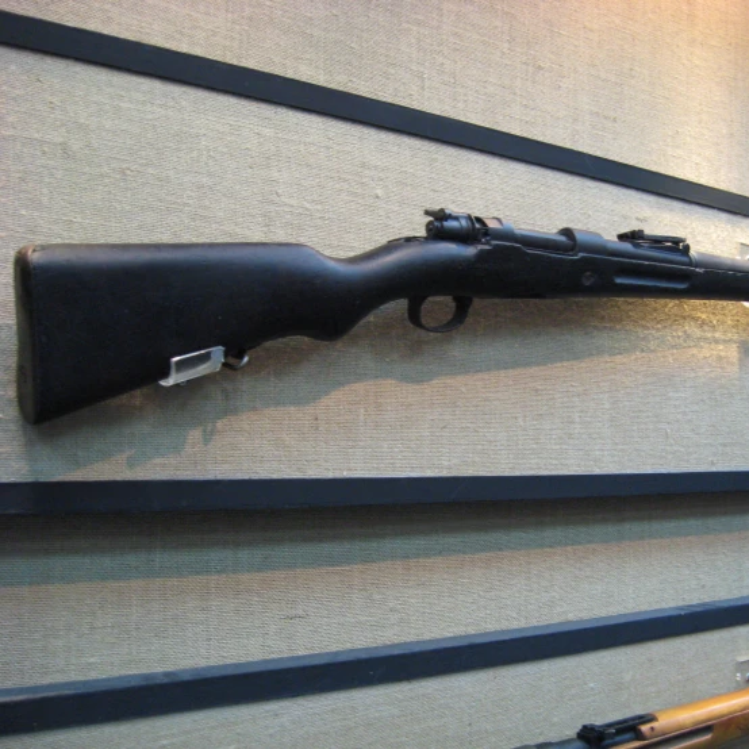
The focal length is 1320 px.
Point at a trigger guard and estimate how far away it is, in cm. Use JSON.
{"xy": [441, 327], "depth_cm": 146.6}
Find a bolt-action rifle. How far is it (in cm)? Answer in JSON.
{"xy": [325, 298], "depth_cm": 135.0}
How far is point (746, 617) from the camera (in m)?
1.81
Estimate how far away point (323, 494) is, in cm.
141.7
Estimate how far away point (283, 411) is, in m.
1.42
